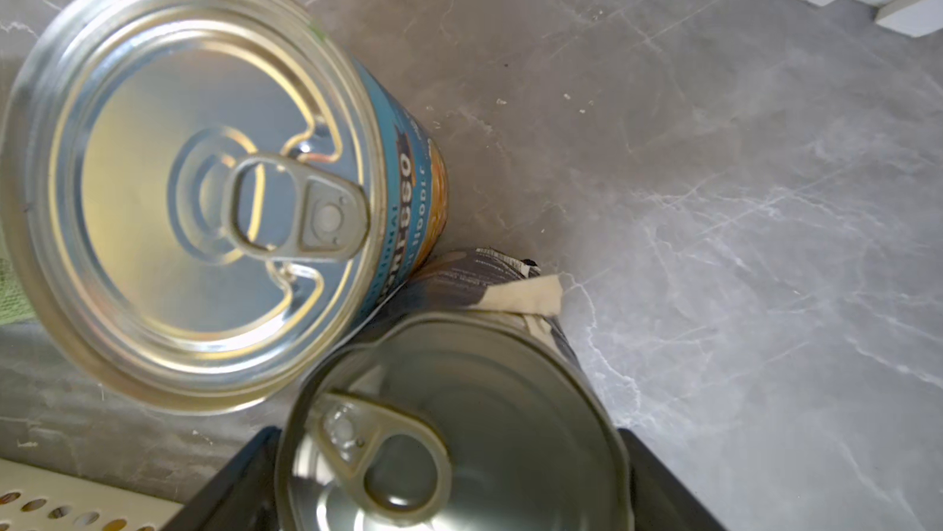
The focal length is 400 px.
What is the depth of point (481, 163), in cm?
18.6
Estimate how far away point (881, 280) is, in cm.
16.9
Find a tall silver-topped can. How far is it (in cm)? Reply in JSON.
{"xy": [222, 182], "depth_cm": 8.4}
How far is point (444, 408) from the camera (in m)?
0.08
